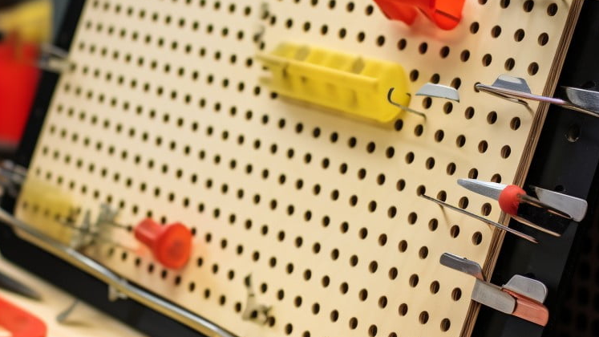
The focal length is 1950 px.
Seen from the camera, the wood board with holes at pixel x=288, y=156 lies at a depth of 1.3 meters.
In camera coordinates, the yellow plastic roll at pixel x=338, y=81 has a depth of 1.2 meters.
In the real scene, the wood board with holes at pixel x=288, y=156 and the point at x=258, y=329 are separated by 0.1 meters, point to point.
The camera depth at the point at x=258, y=329 is 1.3 meters.
The point at x=378, y=220 appears at a camera distance of 1.2 meters.
The distance from the camera to the point at x=585, y=310 comes out to 1.4 meters.
From the viewpoint of this photo, the point at x=144, y=275 is 1.4 meters away.
